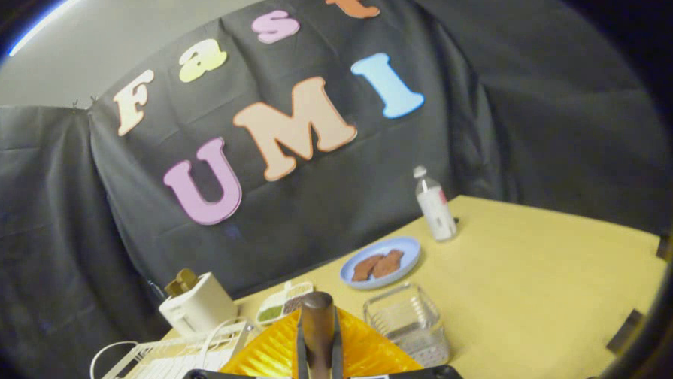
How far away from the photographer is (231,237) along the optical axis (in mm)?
832

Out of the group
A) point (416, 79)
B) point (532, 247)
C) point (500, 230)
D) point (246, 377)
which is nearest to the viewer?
point (246, 377)

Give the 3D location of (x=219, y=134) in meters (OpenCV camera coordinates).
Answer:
(-0.423, -0.245, 0.819)

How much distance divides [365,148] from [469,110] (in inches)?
16.96

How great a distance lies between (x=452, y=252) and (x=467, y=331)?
237 millimetres

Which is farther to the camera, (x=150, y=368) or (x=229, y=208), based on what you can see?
(x=229, y=208)

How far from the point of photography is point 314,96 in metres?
0.83

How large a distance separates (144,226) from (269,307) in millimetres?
705

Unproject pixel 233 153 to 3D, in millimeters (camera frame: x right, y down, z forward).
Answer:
(-365, -158, 823)

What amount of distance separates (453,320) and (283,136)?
2.557 feet

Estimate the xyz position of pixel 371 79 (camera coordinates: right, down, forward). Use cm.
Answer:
(12.9, -46.2, 80.8)

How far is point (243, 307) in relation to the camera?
617 millimetres

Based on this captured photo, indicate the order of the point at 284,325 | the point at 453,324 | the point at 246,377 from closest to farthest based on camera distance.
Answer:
the point at 246,377, the point at 284,325, the point at 453,324

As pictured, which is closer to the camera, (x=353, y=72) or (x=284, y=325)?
(x=284, y=325)

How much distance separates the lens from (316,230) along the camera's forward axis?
84.2 cm

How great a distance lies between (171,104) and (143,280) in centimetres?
87.6

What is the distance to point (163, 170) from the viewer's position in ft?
2.64

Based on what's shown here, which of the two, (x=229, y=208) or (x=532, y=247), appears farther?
(x=229, y=208)

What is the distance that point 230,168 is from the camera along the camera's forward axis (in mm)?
824

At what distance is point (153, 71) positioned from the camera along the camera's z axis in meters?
0.79

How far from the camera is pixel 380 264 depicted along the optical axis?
1.720 feet

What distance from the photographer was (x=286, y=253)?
2.766ft

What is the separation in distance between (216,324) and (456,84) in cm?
112.8
